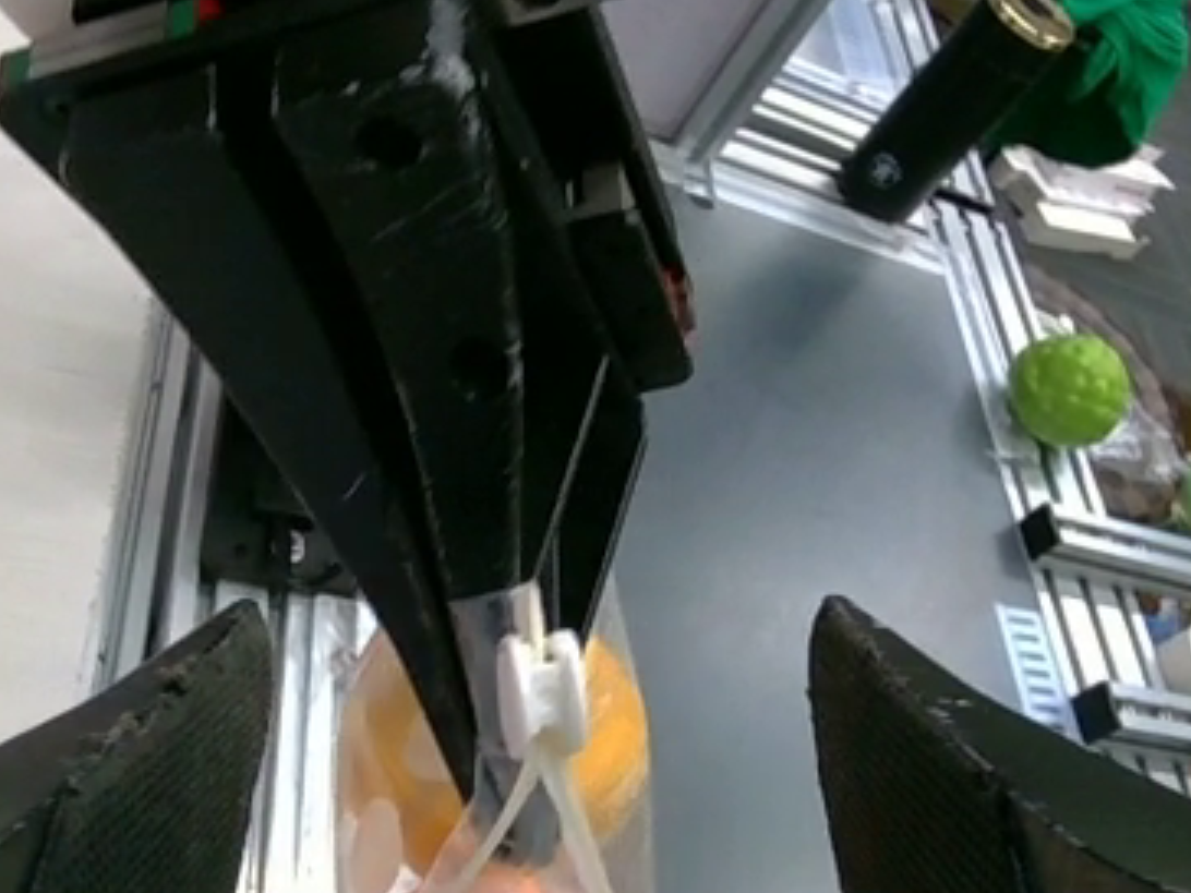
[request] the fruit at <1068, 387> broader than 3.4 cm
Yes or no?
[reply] yes
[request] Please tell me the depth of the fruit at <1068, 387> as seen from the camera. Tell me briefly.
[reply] The camera is separated from the fruit at <1068, 387> by 81.7 cm.
